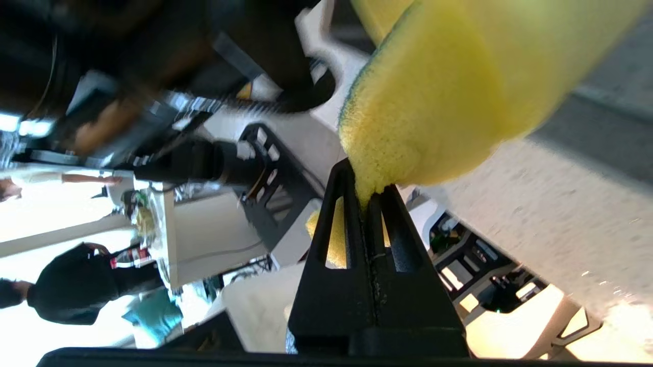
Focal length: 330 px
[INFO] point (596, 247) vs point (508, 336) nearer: Point (596, 247).
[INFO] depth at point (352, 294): 0.079 metres.
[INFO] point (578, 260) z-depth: 0.249 metres.
